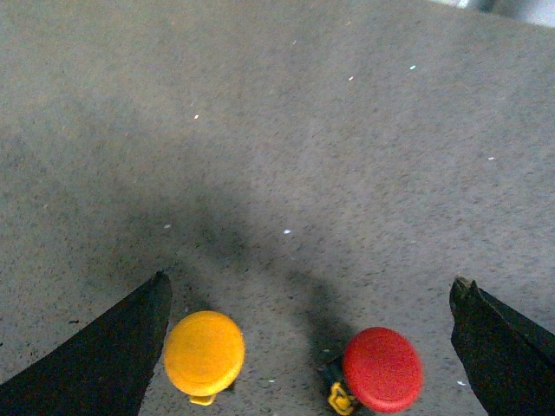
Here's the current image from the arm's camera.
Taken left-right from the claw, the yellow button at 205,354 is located 42 mm left.
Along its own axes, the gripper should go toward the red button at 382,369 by 40 mm right and 74 mm down.
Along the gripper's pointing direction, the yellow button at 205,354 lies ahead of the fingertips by 27 mm.
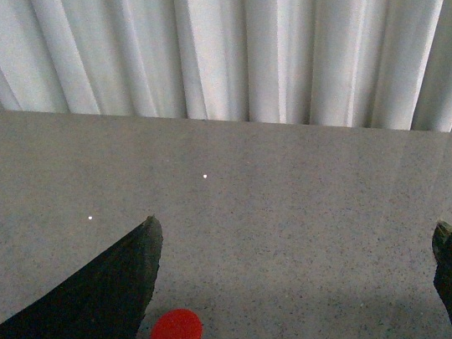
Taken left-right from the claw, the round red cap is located 74 mm left.
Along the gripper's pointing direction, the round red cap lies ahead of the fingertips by 72 mm.
